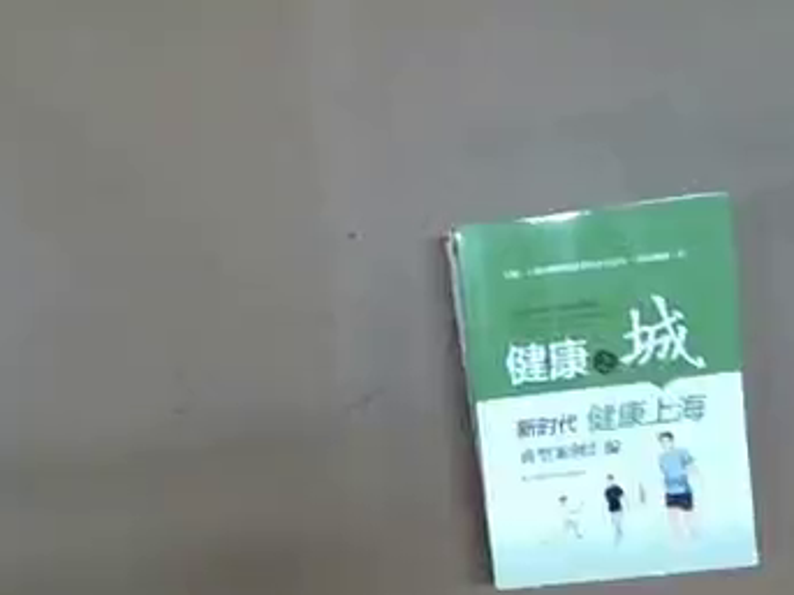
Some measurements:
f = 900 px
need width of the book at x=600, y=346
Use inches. 6.8
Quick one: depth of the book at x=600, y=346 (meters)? 0.575
